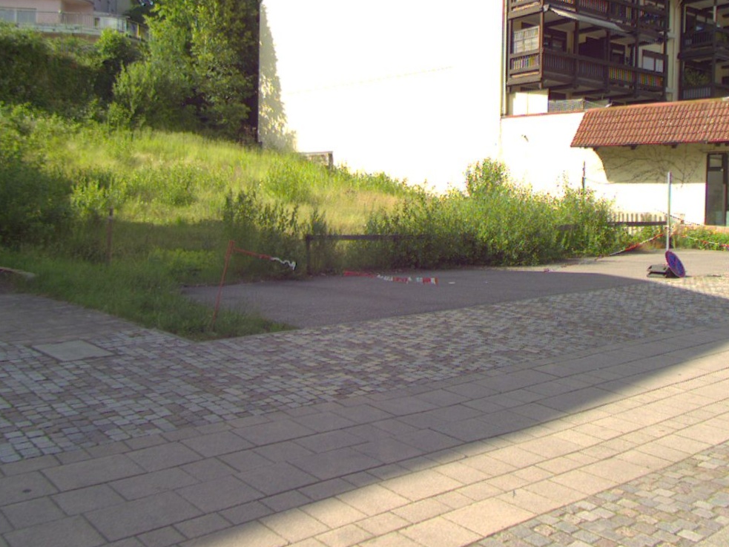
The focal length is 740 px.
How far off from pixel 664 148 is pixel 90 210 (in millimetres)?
19842

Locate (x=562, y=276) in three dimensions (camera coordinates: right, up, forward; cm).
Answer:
(377, -4, 1422)

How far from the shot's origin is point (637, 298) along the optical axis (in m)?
11.4

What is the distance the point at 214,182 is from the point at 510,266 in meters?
11.6

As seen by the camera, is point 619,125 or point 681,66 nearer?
point 619,125

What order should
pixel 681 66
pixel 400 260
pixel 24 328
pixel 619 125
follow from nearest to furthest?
pixel 24 328
pixel 400 260
pixel 619 125
pixel 681 66

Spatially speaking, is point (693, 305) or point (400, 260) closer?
point (693, 305)

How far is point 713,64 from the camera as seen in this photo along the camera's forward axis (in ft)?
131

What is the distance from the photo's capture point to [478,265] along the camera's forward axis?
17149 millimetres

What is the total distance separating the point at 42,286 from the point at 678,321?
851cm

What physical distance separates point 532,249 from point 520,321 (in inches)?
357

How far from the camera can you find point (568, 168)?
1140 inches

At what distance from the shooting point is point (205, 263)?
13.6m

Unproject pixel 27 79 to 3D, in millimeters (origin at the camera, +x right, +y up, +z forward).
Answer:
(-17269, 9542, 36599)

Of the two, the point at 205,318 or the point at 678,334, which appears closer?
the point at 205,318

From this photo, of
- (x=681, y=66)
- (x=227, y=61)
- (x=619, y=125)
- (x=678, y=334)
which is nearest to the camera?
(x=678, y=334)

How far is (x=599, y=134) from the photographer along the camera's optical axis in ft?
88.4

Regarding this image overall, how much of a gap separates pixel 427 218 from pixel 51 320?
9774mm

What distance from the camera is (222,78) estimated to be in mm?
42139

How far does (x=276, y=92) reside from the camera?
4175cm

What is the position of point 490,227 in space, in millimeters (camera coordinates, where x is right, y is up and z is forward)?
(3092, 1109, 18187)

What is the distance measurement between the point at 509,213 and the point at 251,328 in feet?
35.2

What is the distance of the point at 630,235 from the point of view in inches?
898
